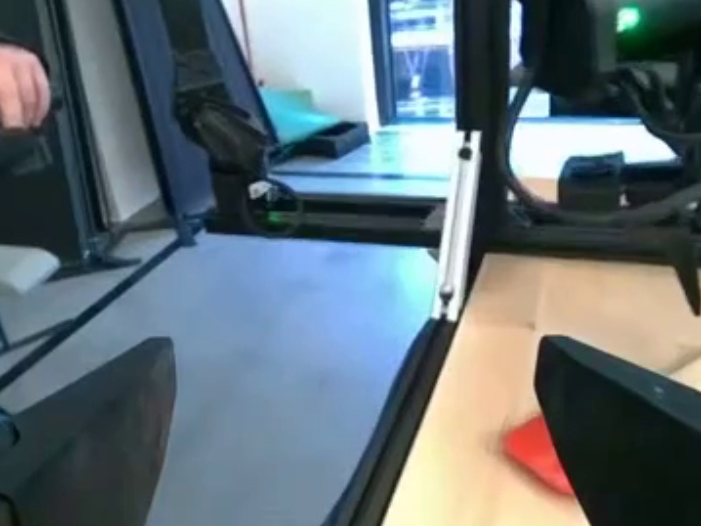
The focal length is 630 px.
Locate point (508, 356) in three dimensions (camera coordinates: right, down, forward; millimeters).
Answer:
(105, 62, 431)

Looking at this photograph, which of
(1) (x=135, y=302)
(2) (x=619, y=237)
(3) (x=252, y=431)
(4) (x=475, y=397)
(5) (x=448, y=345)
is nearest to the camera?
(4) (x=475, y=397)

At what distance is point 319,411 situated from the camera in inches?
65.30

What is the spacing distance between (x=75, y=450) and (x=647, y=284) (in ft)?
1.628

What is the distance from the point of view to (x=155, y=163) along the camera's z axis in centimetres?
286.9

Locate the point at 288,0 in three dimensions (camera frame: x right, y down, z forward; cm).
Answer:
(-34.8, -144.0, 341.9)

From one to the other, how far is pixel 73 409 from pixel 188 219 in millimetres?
2917

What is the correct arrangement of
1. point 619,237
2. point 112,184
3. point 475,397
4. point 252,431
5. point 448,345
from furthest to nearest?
point 112,184 → point 252,431 → point 619,237 → point 448,345 → point 475,397

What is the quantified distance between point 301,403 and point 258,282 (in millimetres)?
742

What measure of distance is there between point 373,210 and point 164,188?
7.934ft

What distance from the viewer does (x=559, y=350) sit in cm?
10.2

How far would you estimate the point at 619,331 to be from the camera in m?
0.444

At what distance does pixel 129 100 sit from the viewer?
9.000 ft

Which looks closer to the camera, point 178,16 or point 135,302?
point 178,16

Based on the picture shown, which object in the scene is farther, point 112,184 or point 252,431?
point 112,184

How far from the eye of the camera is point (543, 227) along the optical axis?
554 mm

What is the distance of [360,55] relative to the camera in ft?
11.437

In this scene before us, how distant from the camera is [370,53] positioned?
3.490 metres

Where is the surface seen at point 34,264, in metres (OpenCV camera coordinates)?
(-0.440, 0.003, 0.846)

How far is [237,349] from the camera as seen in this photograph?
194.8 cm

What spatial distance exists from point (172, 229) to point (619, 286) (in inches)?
102.95

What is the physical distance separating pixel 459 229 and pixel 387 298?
64.64 inches

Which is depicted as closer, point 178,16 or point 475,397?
point 475,397
